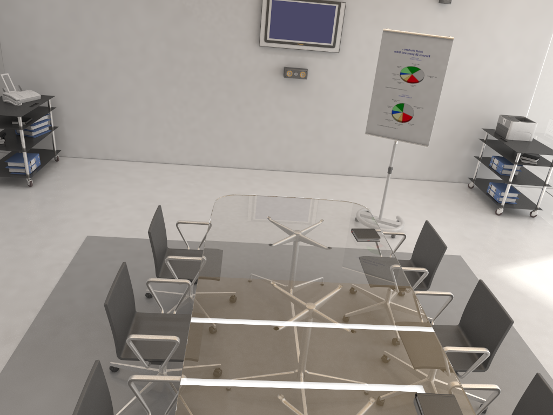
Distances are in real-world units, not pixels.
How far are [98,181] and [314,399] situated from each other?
180 inches

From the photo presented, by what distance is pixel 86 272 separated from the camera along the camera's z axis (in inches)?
163

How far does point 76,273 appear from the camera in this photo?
13.5 ft

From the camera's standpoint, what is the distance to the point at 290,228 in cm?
368

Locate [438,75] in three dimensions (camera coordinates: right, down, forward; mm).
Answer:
(1548, -1259, 4585)

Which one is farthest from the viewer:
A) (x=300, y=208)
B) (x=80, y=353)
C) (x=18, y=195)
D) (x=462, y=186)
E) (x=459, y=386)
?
(x=462, y=186)

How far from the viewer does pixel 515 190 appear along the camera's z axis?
609 centimetres

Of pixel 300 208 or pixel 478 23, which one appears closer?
pixel 300 208

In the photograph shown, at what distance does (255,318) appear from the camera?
2671 mm

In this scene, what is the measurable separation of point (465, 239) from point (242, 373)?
385 cm

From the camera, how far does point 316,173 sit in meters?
6.78

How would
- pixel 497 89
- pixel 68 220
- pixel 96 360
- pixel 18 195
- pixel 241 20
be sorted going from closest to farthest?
pixel 96 360 < pixel 68 220 < pixel 18 195 < pixel 241 20 < pixel 497 89

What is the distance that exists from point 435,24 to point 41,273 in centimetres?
526

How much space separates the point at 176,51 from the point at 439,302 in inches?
168

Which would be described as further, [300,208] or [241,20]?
[241,20]

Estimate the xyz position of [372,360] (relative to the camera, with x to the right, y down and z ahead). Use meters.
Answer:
(0.49, 0.78, 2.46)

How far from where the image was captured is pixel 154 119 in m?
6.35

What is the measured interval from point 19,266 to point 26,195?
4.97ft

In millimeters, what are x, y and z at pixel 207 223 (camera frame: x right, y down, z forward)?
(-546, 126, 3795)

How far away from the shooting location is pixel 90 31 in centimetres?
584

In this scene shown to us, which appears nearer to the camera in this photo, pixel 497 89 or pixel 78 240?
pixel 78 240

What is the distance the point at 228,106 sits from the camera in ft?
20.7

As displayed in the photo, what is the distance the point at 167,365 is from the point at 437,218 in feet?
12.5
